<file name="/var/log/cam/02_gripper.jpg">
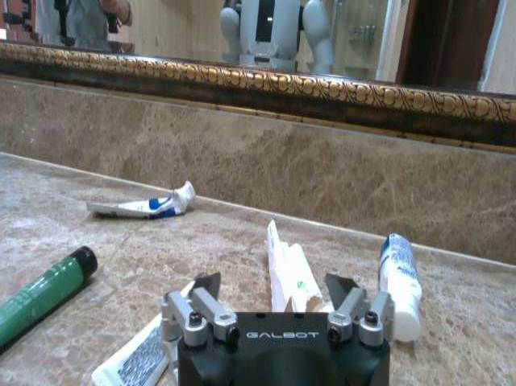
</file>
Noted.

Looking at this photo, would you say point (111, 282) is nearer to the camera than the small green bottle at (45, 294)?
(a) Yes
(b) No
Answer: b
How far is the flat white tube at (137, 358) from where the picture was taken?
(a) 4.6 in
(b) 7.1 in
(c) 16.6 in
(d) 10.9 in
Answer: b
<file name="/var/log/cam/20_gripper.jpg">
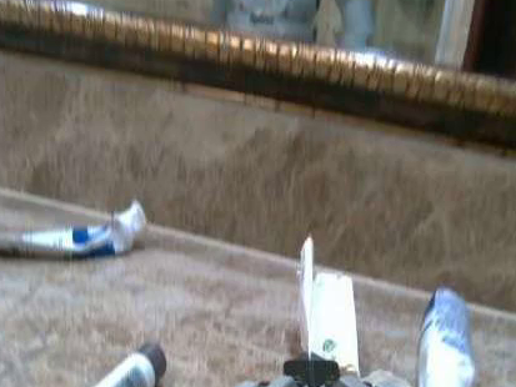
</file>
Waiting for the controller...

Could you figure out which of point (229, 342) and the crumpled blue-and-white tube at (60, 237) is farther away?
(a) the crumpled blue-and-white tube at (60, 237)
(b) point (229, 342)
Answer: a
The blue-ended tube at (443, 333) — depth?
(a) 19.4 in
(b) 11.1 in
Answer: b
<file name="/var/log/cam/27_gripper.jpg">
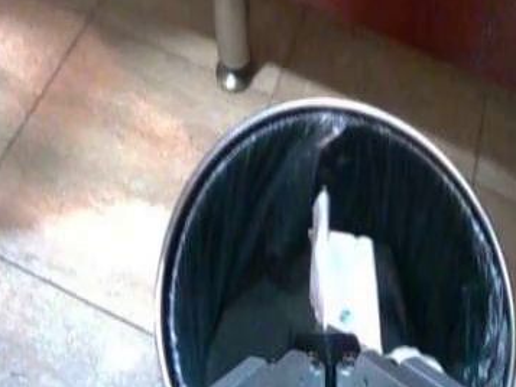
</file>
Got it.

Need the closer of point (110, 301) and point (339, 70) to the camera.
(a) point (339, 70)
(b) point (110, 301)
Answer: b
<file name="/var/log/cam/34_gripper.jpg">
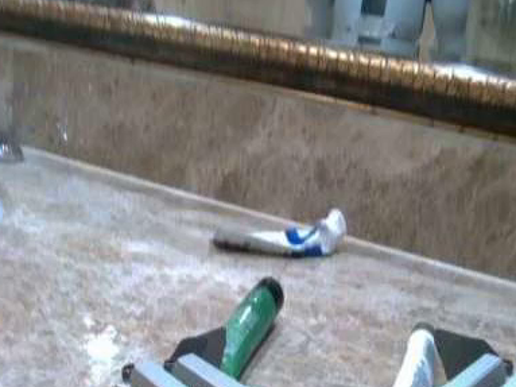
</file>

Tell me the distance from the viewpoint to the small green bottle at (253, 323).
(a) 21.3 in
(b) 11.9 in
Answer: b
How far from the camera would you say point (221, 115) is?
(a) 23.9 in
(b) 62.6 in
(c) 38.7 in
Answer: a
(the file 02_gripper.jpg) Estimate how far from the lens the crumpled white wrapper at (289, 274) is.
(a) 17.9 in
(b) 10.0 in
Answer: b
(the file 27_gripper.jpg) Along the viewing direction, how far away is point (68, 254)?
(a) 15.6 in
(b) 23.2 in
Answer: b
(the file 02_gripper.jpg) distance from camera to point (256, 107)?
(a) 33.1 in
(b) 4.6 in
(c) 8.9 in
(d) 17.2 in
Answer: d
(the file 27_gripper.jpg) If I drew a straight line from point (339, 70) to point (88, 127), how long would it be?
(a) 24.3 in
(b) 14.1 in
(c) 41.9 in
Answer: b
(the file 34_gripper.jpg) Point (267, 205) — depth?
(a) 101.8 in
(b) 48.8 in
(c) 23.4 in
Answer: c
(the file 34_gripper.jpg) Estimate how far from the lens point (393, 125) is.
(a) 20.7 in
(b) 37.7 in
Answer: a
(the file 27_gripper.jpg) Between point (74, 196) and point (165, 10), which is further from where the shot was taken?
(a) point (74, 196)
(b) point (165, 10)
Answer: b
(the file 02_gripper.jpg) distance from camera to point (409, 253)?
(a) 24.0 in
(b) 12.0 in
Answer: b
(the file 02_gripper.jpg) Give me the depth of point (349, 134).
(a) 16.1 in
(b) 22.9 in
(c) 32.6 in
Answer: a
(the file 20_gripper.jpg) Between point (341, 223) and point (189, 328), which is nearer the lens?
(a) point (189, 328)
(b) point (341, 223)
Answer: a
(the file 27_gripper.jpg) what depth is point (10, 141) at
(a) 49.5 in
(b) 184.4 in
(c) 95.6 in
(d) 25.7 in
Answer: d
